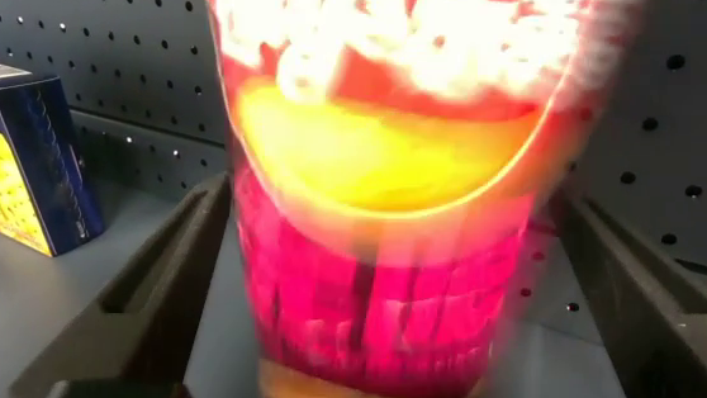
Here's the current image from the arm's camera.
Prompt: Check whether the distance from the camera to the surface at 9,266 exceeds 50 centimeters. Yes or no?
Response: no

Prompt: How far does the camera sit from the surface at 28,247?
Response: 26.9 centimeters

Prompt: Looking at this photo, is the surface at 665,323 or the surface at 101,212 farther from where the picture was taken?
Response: the surface at 101,212

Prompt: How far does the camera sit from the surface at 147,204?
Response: 31.6 centimeters

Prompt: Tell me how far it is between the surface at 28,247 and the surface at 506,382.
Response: 29.6 centimeters

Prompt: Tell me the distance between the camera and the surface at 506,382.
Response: 19.7 centimeters

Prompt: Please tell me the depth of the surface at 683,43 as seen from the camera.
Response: 15.2 centimeters

